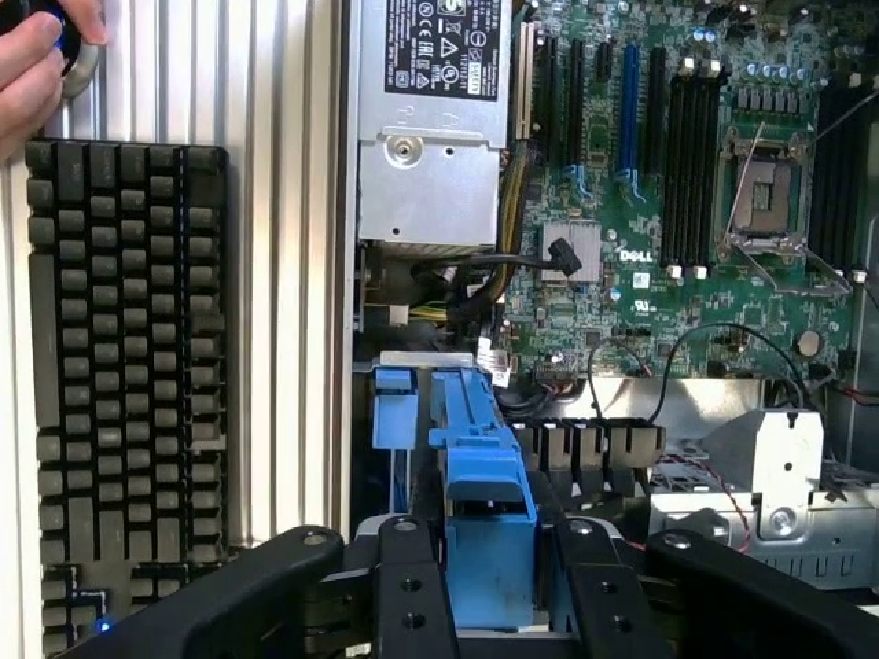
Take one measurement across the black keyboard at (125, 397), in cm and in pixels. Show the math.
Physical size ≈ 12.1 cm
Edges: (35, 398), (225, 397)
Apparent size = √((225 - 35)² + (398 - 397)²) = 190 px
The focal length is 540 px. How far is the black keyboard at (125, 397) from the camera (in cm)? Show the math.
Depth = focal length × physical size / apparent size = 540 × 12.1 / 190 = 34.4 cm
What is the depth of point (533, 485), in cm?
13.5
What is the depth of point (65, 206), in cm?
34.8
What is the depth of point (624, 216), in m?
0.406
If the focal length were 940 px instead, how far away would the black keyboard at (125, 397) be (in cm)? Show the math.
Depth = focal length × physical size / apparent size = 940 × 12.1 / 190 = 59.9 cm
